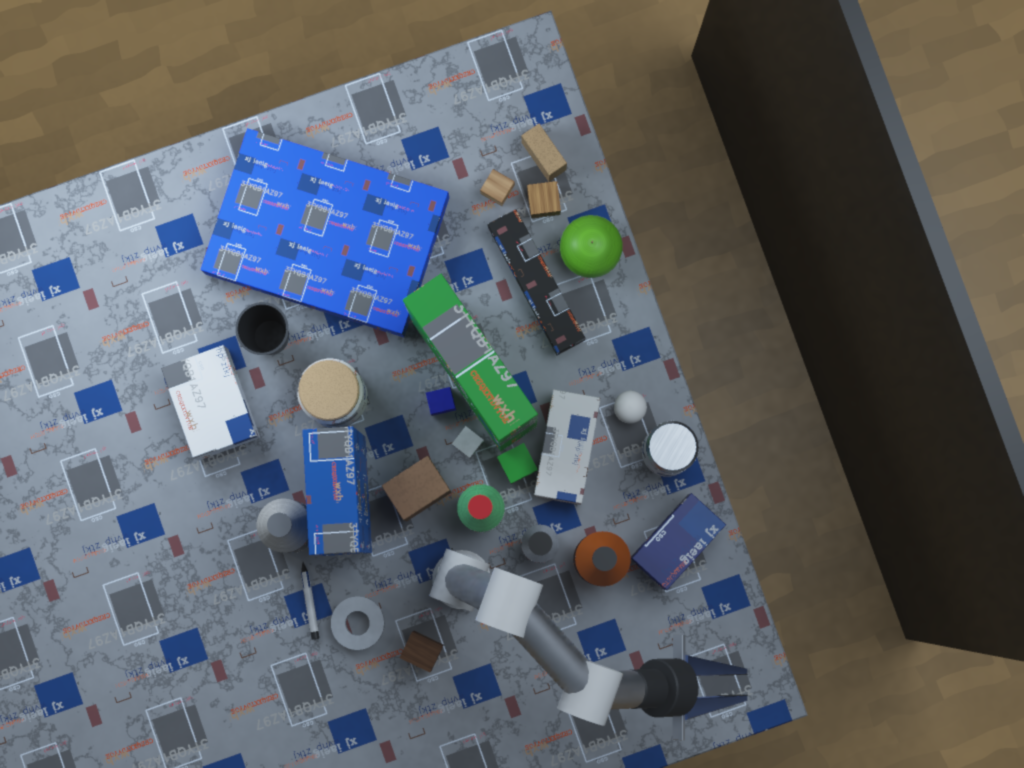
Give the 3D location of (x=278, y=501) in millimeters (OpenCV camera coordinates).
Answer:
(-293, 147, 2978)

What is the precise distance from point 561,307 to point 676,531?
32.7 centimetres

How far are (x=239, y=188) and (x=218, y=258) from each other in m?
0.095

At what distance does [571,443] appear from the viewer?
9.950ft

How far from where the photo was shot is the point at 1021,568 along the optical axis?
2727mm

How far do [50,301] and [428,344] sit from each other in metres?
0.505

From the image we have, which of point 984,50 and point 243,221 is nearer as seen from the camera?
point 243,221

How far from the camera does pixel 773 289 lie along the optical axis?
3.847m

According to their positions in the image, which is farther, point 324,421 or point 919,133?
point 919,133

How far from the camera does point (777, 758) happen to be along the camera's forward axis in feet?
12.432

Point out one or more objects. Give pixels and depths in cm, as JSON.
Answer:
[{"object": "can", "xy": [670, 448], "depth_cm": 298.2}, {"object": "cube", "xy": [497, 187], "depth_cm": 309.8}]

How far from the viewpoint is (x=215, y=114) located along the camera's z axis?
152.45 inches

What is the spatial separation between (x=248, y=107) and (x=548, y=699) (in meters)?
1.263

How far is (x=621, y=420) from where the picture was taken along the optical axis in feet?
10.114

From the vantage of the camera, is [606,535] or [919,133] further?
[919,133]

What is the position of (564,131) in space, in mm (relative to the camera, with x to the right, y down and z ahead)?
(69, -333, 3137)

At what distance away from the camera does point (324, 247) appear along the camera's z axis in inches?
121.01

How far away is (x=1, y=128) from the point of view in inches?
152.44
